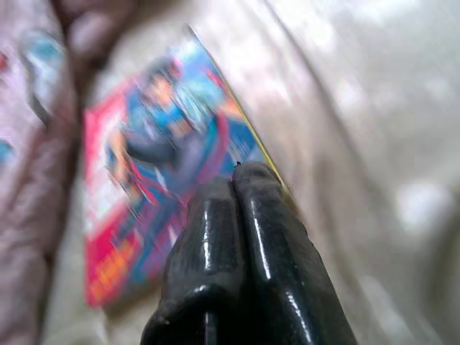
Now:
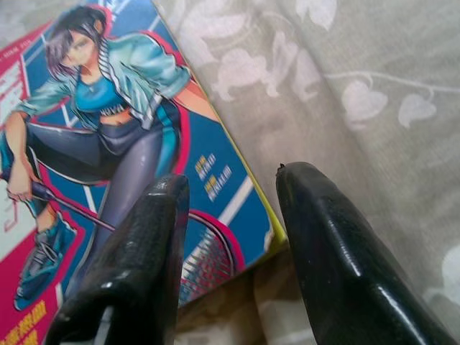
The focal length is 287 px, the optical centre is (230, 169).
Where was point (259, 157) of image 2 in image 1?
[273, 143]
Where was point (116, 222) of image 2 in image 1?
[176, 190]
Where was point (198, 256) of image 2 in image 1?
hidden
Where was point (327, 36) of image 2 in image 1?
[326, 58]
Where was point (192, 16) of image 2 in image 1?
[233, 56]
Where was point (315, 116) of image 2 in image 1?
[314, 113]
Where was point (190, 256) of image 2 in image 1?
hidden
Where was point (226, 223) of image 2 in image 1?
hidden
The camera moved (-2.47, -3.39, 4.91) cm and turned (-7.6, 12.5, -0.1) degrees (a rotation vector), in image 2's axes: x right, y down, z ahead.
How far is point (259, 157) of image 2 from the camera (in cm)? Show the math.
Match in image 1: (273, 143)
Lens distortion: small
Without the rotation = (273, 143) rotated by (7.6, -12.5, 0.1) degrees = (210, 104)
Disparity in y = 104 - 157 = -53 px
Pixels from centre = 104 - 169 = -65 px
Depth = (focal length * move down - pixels from centre * move ahead) / disparity = (287 * (-3.39) - (-65) * 4.91) / (-53) = (-972.93 - (-319.15)) / (-53) = -653.78 / (-53) = 12.3 cm
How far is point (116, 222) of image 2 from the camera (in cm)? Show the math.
Match in image 1: (176, 190)
Lens distortion: small
Without the rotation = (176, 190) rotated by (7.6, -12.5, 0.1) degrees = (107, 152)
Disparity in y = 152 - 222 = -70 px
Pixels from centre = 152 - 169 = -17 px
Depth = (focal length * move down - pixels from centre * move ahead) / disparity = (287 * (-3.39) - (-17) * 4.91) / (-70) = (-972.93 - (-83.47)) / (-70) = -889.46 / (-70) = 12.7 cm
